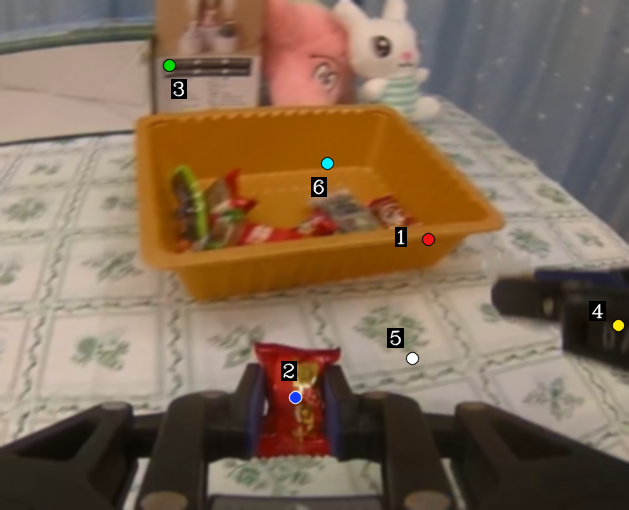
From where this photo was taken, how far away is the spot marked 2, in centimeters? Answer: 13.7 centimetres.
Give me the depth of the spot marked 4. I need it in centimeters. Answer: 11.7 centimetres.
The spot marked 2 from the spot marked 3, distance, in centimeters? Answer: 49.1 centimetres.
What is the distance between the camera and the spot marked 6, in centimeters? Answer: 47.4 centimetres.
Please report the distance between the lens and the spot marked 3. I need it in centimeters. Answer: 50.2 centimetres.
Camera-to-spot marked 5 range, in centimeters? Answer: 30.0 centimetres.
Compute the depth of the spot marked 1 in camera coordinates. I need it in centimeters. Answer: 33.4 centimetres.
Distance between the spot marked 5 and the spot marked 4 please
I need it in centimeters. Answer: 19.1 centimetres.
